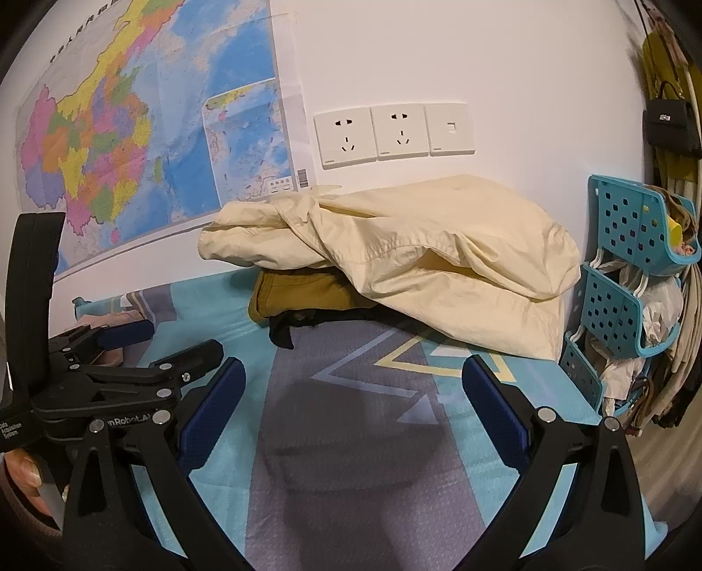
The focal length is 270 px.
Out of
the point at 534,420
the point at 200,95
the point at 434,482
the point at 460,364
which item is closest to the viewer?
the point at 534,420

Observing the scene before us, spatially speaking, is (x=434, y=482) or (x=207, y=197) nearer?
(x=434, y=482)

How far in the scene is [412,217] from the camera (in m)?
0.26

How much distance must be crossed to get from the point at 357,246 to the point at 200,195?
31.7cm

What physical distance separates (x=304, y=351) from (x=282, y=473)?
17.1 centimetres

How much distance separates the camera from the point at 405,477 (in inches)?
6.37

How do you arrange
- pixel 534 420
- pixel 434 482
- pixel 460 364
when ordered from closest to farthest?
pixel 534 420, pixel 434 482, pixel 460 364

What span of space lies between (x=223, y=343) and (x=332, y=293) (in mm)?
190

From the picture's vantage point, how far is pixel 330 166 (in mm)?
392

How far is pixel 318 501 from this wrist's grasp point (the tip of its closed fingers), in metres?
0.13

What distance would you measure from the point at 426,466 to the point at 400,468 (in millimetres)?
20

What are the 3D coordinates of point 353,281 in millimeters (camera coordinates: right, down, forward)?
(-1, -5, 279)

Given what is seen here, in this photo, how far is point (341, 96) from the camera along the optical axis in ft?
1.14

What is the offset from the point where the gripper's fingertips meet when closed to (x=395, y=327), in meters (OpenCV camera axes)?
(0.052, 0.016, 0.211)

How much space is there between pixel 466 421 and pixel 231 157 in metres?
0.48

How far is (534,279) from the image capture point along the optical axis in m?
0.25

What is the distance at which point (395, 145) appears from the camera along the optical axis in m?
0.38

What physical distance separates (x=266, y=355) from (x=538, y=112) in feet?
2.07

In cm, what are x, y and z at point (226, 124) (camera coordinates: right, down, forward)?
(-21.1, -26.8, 35.2)

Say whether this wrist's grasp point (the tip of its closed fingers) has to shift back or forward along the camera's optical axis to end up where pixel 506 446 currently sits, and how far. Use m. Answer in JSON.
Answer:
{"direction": "back", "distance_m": 0.063}

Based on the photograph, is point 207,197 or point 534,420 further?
point 207,197

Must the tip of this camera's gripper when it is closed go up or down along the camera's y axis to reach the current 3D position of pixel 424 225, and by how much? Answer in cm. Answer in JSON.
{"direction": "up", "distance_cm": 9.6}

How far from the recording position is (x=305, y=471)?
7.07 inches

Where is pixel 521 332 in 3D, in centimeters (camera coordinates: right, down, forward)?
(16.9, 4.7, 23.3)

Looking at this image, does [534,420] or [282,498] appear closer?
[534,420]

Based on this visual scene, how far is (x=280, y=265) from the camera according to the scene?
0.32m

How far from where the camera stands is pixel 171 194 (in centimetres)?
39.2
